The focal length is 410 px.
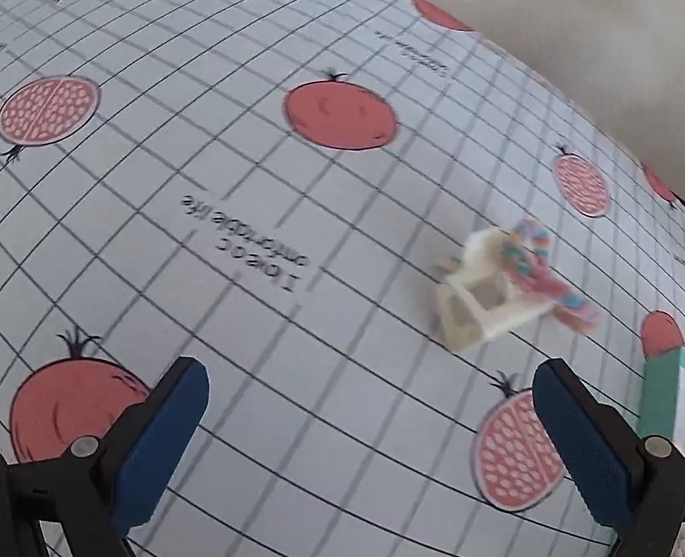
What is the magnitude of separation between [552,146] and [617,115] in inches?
7.30

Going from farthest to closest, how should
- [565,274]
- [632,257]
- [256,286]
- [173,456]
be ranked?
[632,257] → [565,274] → [256,286] → [173,456]

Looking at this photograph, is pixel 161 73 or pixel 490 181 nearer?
pixel 161 73

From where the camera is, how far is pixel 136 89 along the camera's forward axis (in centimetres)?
19.8

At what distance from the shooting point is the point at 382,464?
15.8cm

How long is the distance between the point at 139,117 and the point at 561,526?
1.044 feet

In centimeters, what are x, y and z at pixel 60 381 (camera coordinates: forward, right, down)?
(13.3, -11.6, 4.4)

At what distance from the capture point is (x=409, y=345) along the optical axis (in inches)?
7.19

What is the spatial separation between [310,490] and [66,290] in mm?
133

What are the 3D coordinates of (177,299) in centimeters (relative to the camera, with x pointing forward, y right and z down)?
(16.2, -7.0, 1.0)

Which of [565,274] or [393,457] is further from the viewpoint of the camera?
[565,274]

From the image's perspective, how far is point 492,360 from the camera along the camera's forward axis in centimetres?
19.2

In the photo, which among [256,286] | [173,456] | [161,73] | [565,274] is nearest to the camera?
[173,456]

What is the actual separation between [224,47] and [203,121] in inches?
2.88

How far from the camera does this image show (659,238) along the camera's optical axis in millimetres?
289

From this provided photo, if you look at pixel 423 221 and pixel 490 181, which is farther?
pixel 490 181

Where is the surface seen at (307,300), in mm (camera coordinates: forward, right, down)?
(179, -16, 10)

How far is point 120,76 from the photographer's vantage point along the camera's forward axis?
198mm

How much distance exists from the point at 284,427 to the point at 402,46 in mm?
285

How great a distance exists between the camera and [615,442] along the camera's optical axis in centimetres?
6.7

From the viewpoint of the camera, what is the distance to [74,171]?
168mm

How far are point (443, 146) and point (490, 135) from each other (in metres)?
0.049

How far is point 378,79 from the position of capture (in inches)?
10.03
